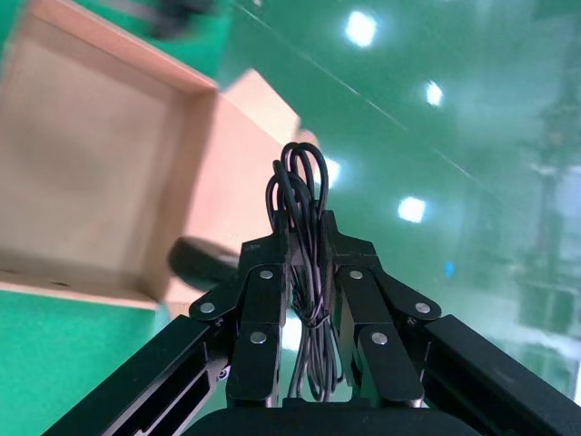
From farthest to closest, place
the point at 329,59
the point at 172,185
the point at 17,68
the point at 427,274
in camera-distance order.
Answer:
the point at 427,274 → the point at 329,59 → the point at 172,185 → the point at 17,68

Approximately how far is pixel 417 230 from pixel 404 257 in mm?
165

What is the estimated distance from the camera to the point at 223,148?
45.8 cm

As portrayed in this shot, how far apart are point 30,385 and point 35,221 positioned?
6.11 inches

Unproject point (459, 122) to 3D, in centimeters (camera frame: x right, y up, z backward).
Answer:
(92.4, 52.3, -218.3)

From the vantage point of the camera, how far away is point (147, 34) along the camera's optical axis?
42.4 centimetres

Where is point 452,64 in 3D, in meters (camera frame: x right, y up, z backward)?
(0.855, 0.808, -2.109)

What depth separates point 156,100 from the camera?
1.436 ft

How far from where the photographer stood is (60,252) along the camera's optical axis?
377 millimetres

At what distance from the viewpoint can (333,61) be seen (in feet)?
4.969

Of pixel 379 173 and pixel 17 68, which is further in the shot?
pixel 379 173

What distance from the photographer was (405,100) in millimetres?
1837

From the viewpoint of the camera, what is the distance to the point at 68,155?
0.378 metres

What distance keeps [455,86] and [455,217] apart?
2.300 feet

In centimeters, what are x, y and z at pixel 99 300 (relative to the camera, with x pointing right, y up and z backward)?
(-18.0, -7.7, -36.6)

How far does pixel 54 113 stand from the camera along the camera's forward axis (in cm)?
36.9

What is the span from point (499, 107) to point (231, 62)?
1.986 meters

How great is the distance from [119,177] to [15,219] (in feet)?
0.337

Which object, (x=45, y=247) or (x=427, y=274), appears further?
(x=427, y=274)

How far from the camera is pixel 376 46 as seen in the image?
66.09 inches

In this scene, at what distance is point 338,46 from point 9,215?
1415 mm

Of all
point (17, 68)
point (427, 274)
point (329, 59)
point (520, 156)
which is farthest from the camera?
point (520, 156)
